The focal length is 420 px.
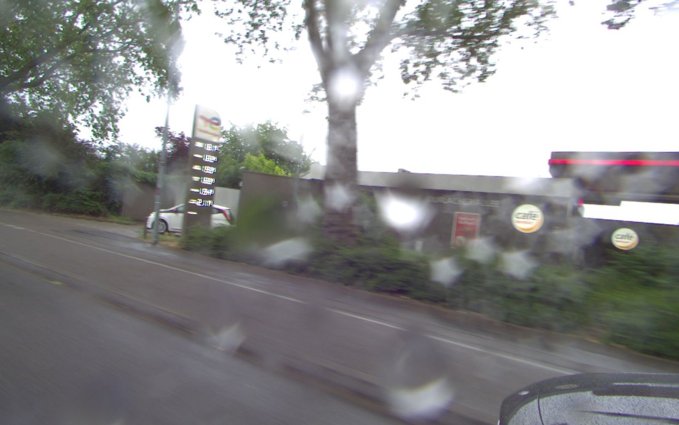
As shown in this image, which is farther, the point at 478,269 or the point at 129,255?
the point at 129,255

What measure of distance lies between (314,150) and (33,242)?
116 feet

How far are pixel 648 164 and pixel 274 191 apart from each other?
17.6 meters

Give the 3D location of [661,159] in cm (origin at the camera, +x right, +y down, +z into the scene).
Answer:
(1293, -202, 1659)

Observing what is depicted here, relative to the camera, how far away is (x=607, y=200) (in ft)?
92.1

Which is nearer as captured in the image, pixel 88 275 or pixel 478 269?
pixel 88 275

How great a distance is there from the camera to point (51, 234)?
1178 cm

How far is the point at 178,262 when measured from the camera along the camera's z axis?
9.59 metres

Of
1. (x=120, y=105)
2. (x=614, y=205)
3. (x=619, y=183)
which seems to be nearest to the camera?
(x=619, y=183)

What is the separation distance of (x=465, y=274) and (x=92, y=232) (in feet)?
38.9

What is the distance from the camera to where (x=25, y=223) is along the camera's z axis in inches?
575

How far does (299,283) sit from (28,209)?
1742 centimetres

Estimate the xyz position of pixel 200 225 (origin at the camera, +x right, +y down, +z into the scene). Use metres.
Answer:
(-3.91, 0.37, 11.75)

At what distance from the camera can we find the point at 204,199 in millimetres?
13506

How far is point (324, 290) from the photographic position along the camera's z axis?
8.21 meters

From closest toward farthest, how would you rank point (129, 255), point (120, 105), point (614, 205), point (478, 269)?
point (478, 269)
point (129, 255)
point (120, 105)
point (614, 205)

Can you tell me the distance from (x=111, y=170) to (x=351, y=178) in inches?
591

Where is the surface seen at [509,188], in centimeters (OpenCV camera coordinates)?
(802, -108, 1957)

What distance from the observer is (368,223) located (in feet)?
40.9

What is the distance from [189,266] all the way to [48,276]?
2635 mm

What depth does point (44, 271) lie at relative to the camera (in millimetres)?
7317

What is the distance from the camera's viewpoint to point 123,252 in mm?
10142

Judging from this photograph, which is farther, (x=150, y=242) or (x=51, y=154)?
(x=51, y=154)
